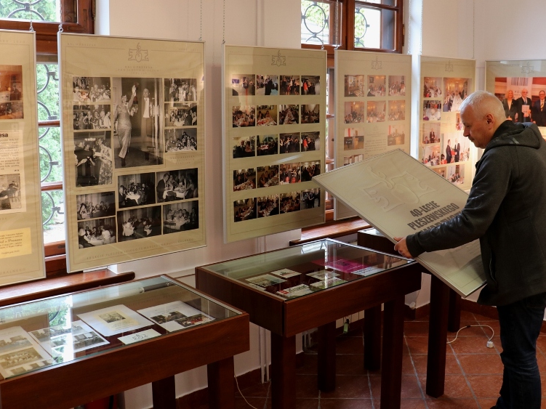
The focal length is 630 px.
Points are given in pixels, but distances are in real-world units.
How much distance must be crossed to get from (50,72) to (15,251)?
1.04 metres

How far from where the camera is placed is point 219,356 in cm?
273

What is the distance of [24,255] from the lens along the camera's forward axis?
3124mm

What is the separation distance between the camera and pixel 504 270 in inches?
130

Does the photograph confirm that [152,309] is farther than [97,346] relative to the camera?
Yes

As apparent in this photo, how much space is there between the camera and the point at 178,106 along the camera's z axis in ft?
11.8

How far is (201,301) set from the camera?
2980mm

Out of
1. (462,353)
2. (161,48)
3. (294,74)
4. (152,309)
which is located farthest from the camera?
(462,353)

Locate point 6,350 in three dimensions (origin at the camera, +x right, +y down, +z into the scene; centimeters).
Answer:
(-103, 56, 244)

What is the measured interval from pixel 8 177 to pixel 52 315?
0.71 m

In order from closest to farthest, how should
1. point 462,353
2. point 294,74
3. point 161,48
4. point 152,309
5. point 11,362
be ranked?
point 11,362, point 152,309, point 161,48, point 294,74, point 462,353

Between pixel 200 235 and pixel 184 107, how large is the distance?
2.54 feet

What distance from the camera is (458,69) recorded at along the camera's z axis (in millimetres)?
5377

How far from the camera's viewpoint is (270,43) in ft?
13.7

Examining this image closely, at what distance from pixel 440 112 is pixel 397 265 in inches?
84.9

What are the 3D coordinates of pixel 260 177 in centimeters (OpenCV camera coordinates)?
(-8, -17, 407)

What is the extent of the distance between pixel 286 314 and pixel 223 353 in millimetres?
387

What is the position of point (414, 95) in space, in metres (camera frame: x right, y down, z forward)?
(1.19, -0.92, 5.24)

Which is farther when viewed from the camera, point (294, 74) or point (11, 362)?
point (294, 74)

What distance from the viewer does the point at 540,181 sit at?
3185mm

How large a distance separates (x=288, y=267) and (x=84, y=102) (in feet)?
4.71

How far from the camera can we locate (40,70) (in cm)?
346

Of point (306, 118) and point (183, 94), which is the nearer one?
point (183, 94)
